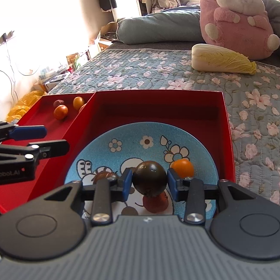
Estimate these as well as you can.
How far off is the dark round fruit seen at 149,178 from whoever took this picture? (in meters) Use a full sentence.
The z-distance from the camera to the dark round fruit seen at 149,178 is 0.133 m.

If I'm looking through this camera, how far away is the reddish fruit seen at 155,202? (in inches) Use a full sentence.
In this image, the depth of the reddish fruit seen at 155,202 is roughly 6.4 in.

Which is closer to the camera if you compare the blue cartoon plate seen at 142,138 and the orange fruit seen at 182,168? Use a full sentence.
Of the blue cartoon plate seen at 142,138 and the orange fruit seen at 182,168, the camera is closer to the orange fruit.

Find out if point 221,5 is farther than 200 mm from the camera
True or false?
true

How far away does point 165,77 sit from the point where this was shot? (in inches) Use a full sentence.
From where the picture was taken, point 165,77 is about 16.3 in away.

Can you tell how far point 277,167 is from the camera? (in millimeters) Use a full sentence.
From where the picture was taken, point 277,167 is about 184 mm away.

